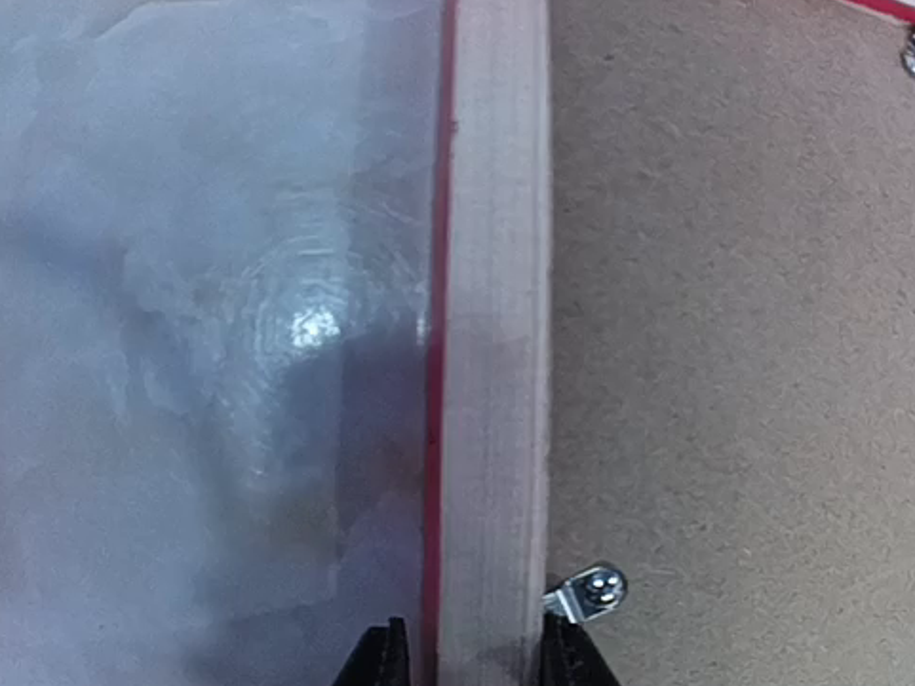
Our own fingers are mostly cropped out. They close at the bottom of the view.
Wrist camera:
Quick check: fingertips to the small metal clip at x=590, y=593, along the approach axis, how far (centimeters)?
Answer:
1 cm along the approach axis.
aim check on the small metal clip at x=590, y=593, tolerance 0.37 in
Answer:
No.
